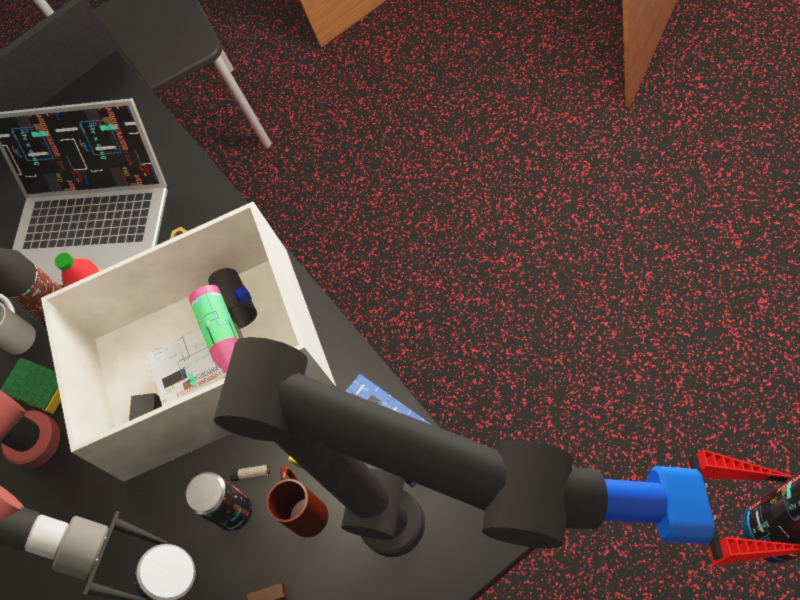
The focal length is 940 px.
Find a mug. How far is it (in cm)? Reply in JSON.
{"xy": [292, 503], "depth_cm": 150.8}
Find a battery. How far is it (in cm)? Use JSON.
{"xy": [249, 473], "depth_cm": 154.8}
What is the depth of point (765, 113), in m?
2.715
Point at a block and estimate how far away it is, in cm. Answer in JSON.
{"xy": [269, 593], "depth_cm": 145.1}
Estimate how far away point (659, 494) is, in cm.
92.8
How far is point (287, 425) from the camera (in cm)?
92.8
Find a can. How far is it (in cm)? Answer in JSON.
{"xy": [164, 573], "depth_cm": 137.7}
